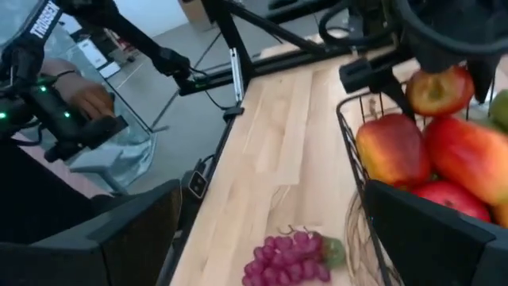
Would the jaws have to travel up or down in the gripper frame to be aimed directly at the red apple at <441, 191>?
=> down
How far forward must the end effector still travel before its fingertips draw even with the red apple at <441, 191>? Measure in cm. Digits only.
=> 12.5
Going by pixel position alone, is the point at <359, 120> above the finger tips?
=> yes
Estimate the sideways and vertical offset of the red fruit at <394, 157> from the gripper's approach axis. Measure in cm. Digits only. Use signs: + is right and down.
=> [13.5, 4.9]
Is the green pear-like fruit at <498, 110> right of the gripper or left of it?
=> right
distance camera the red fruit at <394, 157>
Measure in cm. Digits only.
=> 26.2
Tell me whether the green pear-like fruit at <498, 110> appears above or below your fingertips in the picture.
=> above
